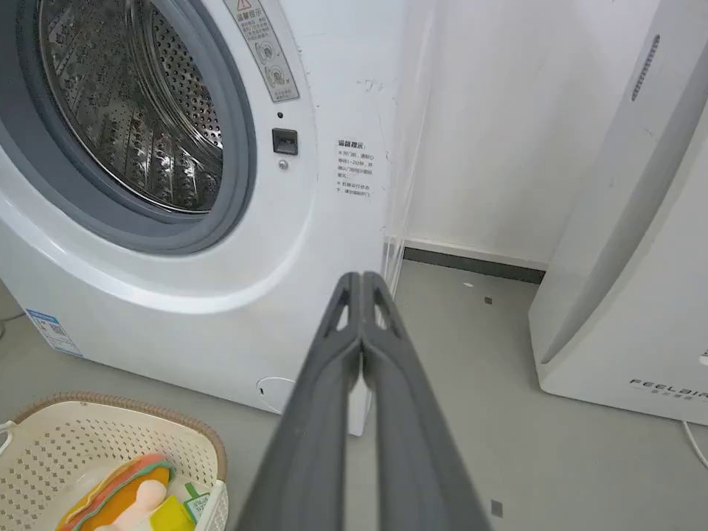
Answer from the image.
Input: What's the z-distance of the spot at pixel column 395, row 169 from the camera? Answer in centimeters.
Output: ~32.3cm.
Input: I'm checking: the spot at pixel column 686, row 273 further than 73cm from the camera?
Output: No.
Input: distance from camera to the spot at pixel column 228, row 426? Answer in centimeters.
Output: ~60.6cm.
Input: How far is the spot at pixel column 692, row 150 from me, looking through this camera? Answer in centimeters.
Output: ~37.3cm.
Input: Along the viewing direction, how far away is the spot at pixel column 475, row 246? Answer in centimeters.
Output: ~90.0cm.
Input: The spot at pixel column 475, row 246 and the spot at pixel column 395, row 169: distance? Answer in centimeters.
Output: ~63.6cm.
